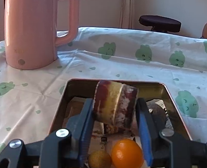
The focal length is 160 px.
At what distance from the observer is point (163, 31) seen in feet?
6.232

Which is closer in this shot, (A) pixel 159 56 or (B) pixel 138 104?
(B) pixel 138 104

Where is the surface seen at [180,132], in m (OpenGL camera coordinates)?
(0.090, -0.060, -0.168)

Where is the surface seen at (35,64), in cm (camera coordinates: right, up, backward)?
(-15.8, 4.0, -34.0)

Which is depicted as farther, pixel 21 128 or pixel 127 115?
pixel 21 128

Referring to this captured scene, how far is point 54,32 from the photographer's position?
352 millimetres

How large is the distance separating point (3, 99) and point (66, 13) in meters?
1.284

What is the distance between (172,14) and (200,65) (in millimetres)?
2201

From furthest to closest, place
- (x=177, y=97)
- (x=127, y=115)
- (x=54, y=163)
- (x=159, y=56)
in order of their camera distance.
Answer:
(x=159, y=56) > (x=177, y=97) > (x=127, y=115) > (x=54, y=163)

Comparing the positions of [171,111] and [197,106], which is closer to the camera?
[171,111]

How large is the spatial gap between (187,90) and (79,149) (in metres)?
0.284

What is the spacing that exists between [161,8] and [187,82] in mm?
2315

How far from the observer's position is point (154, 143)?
75mm

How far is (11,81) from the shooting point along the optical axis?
0.293 meters

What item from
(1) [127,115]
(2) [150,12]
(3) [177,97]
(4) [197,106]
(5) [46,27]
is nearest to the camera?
(1) [127,115]

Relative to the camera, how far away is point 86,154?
85 mm

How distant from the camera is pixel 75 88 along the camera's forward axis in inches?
9.64

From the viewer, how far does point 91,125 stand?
104 millimetres

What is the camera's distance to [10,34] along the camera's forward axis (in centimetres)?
30.1

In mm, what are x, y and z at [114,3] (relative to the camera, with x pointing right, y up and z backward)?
(143, 1107, -2002)

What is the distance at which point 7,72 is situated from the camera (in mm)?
317

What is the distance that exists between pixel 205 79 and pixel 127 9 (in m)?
2.112
